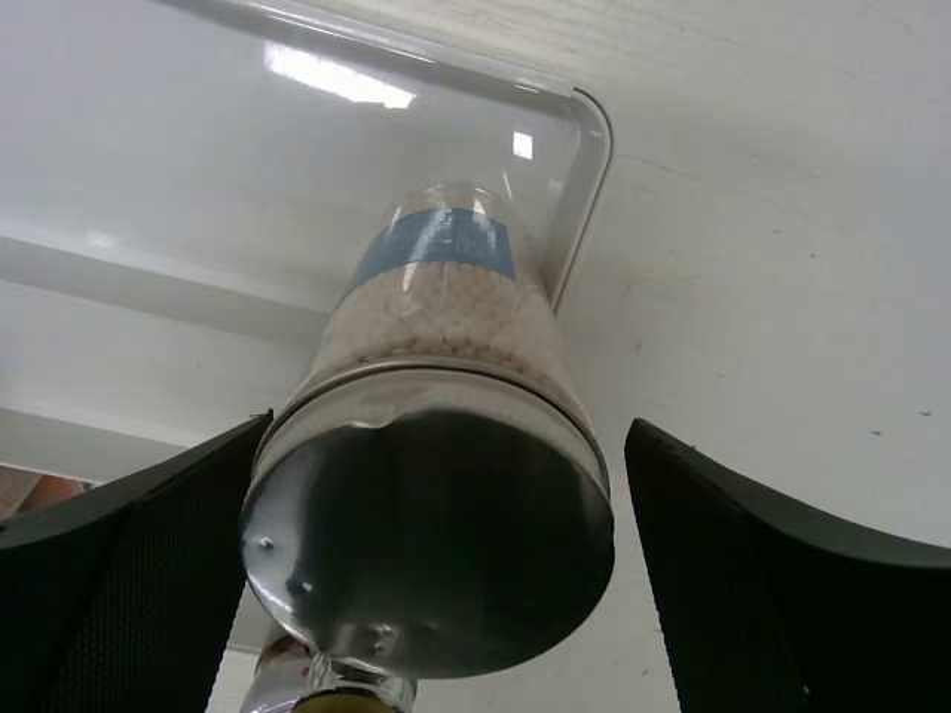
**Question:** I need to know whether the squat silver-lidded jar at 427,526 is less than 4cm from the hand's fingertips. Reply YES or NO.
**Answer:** NO

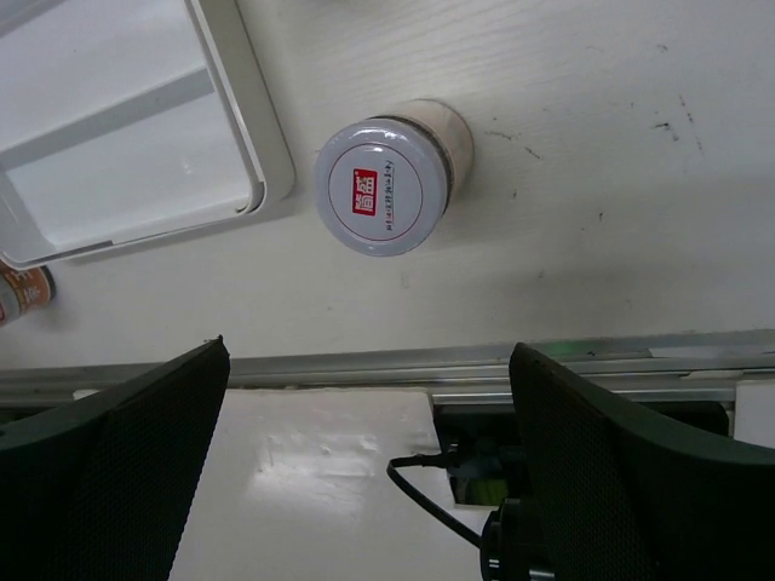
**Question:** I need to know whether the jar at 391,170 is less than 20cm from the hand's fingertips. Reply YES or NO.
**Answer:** YES

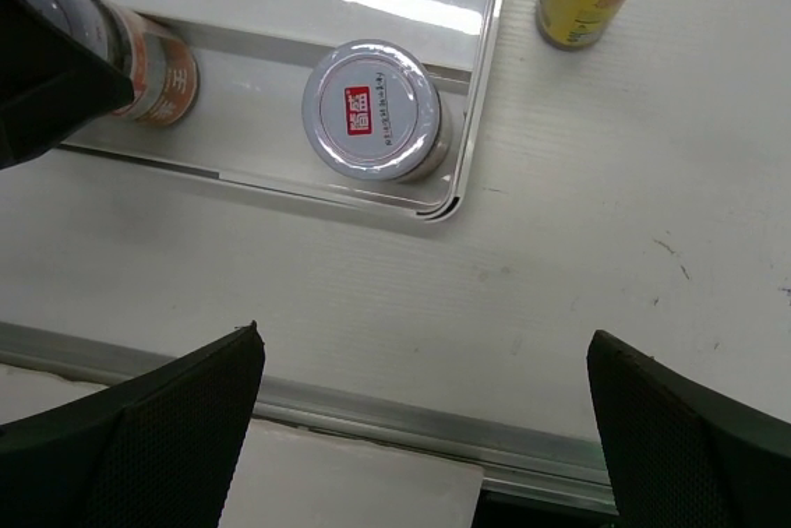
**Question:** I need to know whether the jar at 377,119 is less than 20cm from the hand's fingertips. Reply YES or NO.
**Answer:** YES

